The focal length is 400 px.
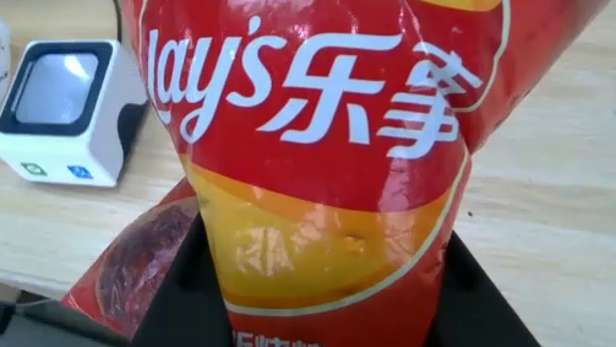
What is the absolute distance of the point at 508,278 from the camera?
0.292 metres

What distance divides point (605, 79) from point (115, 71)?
1.371 ft

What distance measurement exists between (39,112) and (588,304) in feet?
1.426

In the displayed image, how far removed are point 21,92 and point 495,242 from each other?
39.9 cm

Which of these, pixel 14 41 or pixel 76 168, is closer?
pixel 76 168

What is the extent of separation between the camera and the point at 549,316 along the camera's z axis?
280mm

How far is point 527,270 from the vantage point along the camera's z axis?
29.5 cm

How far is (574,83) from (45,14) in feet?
1.940

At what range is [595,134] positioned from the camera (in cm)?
34.0

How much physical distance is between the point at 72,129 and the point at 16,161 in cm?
6.3

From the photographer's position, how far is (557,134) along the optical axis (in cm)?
34.3

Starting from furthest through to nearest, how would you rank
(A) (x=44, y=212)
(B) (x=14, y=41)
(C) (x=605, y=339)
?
1. (B) (x=14, y=41)
2. (A) (x=44, y=212)
3. (C) (x=605, y=339)

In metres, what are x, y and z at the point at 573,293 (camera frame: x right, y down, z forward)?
(0.185, 0.084, 0.286)

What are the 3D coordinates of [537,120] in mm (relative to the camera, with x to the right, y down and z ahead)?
(193, -44, 350)

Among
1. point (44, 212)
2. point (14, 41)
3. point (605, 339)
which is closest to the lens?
point (605, 339)

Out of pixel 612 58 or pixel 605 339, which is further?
pixel 612 58

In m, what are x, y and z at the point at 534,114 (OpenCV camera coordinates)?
(0.192, -0.050, 0.353)

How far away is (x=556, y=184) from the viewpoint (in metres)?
0.323

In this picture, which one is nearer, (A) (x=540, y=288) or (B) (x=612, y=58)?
(A) (x=540, y=288)

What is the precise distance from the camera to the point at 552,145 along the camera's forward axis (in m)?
0.339

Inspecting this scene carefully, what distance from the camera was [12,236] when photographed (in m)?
0.340

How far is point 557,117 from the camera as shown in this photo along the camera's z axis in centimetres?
35.0

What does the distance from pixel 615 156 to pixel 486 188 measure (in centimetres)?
10.4
